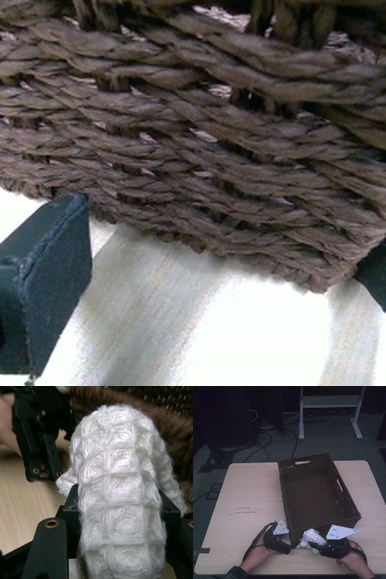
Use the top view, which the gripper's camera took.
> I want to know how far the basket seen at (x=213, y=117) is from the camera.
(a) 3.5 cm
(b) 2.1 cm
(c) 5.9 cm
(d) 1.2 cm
c
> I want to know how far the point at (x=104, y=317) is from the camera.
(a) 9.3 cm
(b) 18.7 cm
a
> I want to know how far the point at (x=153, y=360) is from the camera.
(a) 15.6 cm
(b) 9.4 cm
b
